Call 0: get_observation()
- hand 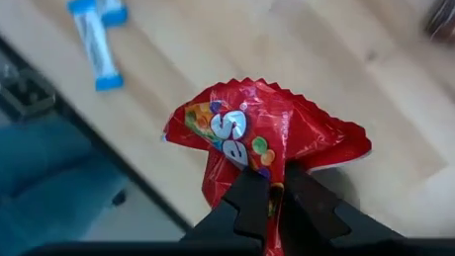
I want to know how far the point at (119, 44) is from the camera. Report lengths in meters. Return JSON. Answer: {"answer_m": 0.344}
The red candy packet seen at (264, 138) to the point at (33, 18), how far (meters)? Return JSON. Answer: {"answer_m": 0.376}
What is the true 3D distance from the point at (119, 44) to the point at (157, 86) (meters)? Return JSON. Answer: {"answer_m": 0.059}
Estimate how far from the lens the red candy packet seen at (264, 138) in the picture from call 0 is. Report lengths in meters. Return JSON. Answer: {"answer_m": 0.094}
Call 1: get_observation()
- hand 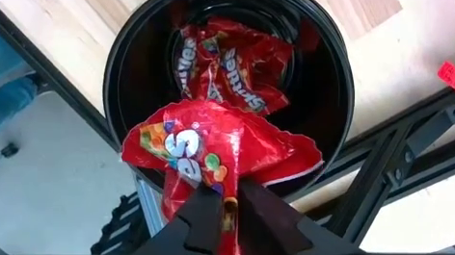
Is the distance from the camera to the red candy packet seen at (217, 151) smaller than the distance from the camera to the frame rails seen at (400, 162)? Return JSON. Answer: {"answer": true}
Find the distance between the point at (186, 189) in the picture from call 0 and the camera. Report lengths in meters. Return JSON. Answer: {"answer_m": 0.390}
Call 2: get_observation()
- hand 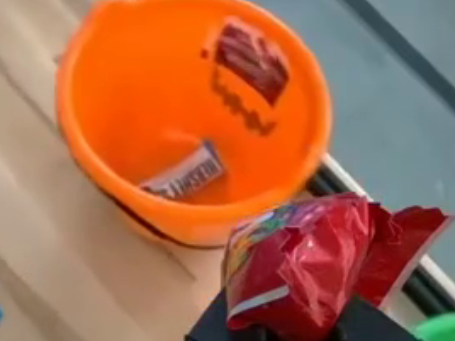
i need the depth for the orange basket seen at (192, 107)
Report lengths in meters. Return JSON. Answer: {"answer_m": 0.453}
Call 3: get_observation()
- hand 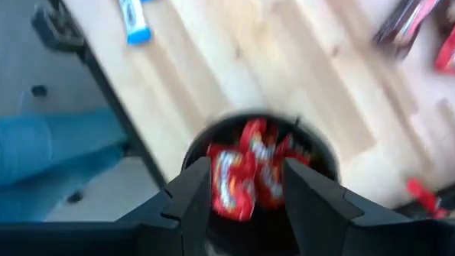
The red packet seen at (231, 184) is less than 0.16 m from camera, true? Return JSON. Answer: {"answer": false}
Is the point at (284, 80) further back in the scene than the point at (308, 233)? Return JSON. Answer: {"answer": true}
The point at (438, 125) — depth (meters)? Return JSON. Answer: {"answer_m": 0.289}
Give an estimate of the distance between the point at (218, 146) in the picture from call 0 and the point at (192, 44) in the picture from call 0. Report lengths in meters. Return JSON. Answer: {"answer_m": 0.234}
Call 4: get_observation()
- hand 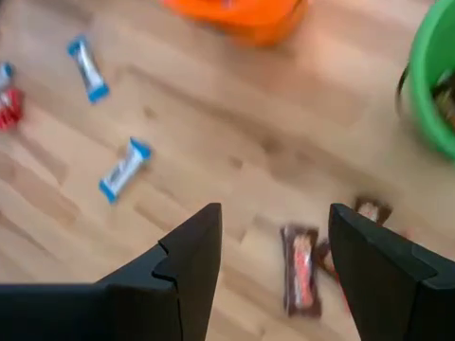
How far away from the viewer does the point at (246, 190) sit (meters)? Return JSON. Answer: {"answer_m": 0.376}
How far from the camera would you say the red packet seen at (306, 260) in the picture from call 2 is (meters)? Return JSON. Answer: {"answer_m": 0.089}
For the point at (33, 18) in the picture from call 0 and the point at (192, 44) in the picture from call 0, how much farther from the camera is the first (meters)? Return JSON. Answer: {"answer_m": 0.049}
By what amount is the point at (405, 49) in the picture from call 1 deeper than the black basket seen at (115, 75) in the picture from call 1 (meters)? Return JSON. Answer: {"answer_m": 0.095}
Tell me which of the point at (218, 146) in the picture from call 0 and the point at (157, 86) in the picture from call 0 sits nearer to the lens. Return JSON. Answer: {"answer": "point at (218, 146) in the picture from call 0"}
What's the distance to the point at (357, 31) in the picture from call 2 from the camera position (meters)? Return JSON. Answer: {"answer_m": 1.764}
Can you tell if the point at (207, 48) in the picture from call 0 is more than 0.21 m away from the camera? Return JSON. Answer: {"answer": true}
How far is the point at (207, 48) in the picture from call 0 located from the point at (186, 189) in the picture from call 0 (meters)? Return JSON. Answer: {"answer_m": 0.171}
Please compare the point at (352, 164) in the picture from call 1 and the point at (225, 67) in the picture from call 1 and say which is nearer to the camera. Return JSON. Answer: {"answer": "point at (225, 67) in the picture from call 1"}
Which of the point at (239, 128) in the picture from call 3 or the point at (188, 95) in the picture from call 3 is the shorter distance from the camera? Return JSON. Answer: {"answer": "point at (239, 128) in the picture from call 3"}
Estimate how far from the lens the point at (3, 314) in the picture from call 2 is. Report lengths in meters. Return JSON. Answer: {"answer_m": 0.387}
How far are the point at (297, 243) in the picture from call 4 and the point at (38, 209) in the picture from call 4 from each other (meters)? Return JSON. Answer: {"answer_m": 0.400}
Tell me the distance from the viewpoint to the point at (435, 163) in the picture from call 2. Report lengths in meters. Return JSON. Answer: {"answer_m": 1.572}
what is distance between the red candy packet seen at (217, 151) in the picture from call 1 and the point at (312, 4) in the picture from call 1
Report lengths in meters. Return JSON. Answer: {"answer_m": 0.100}
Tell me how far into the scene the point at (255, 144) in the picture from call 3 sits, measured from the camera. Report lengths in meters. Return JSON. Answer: {"answer_m": 0.251}
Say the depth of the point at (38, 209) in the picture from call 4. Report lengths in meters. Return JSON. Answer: {"answer_m": 0.497}
